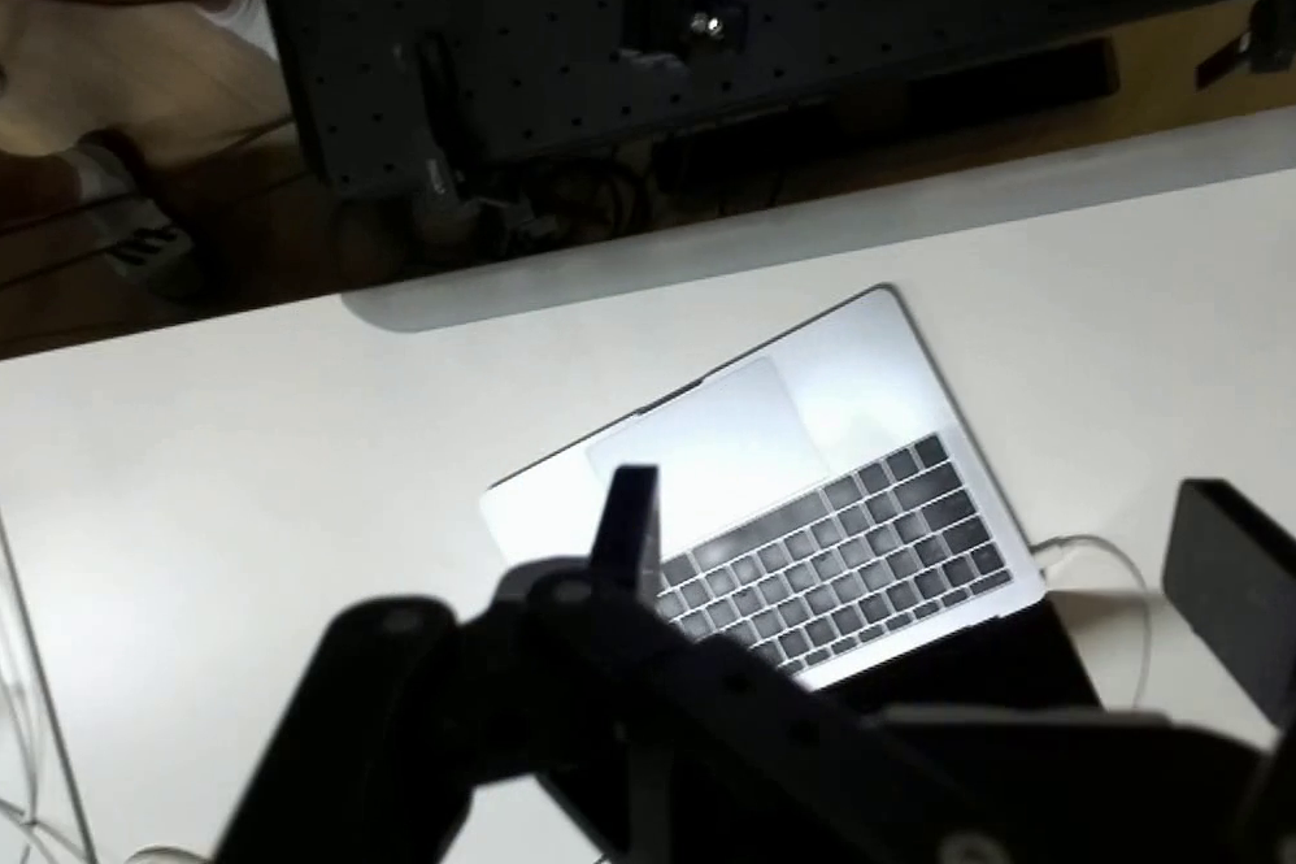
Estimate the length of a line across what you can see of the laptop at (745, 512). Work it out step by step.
True size ≈ 20.8 cm
Edges: (682, 389), (833, 682)
Apparent size = sqrt((833 - 682)^2 + (682 - 389)^2) = 330 px
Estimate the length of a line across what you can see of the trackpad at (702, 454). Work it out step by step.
True size ≈ 8.7 cm
Edges: (675, 401), (737, 523)
Apparent size = sqrt((737 - 675)^2 + (523 - 401)^2) = 137 px
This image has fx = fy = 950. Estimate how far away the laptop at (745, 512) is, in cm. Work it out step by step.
Distance from the camera = focal length * true size / apparent size = 950 * 20.8 / 330 = 59.9 cm
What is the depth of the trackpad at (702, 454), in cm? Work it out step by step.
Distance from the camera = focal length * true size / apparent size = 950 * 8.7 / 137 = 60.3 cm
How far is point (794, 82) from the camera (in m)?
0.542
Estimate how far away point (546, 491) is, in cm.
62.5
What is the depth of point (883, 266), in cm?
57.3
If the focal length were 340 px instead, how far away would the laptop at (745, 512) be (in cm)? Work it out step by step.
Distance from the camera = focal length * true size / apparent size = 340 * 20.8 / 330 = 21.4 cm
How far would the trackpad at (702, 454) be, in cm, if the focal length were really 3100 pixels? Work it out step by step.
Distance from the camera = focal length * true size / apparent size = 3100 * 8.7 / 137 = 196.9 cm
